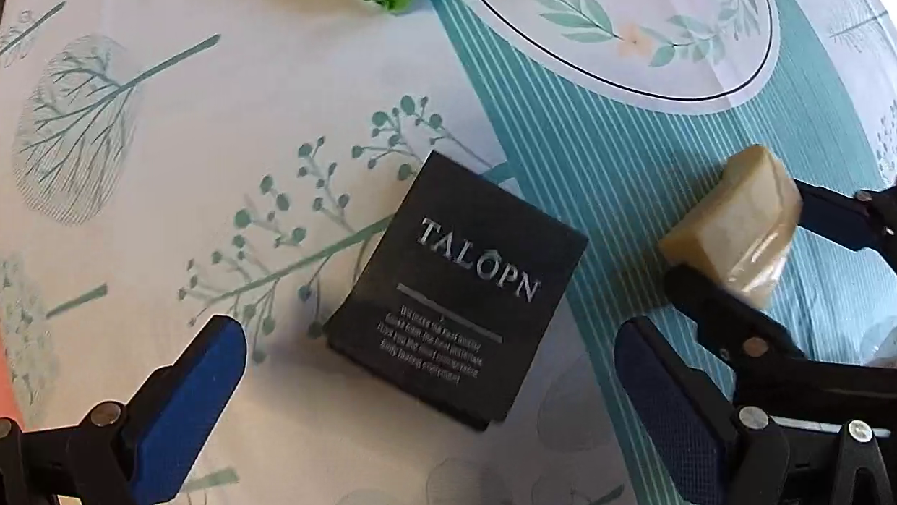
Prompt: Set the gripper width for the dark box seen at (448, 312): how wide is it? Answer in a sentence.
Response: The breadth of the dark box seen at (448, 312) is about 2.3 in.

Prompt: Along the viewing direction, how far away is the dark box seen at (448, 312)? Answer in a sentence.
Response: From the viewpoint of this photo, the dark box seen at (448, 312) is 5.3 in away.

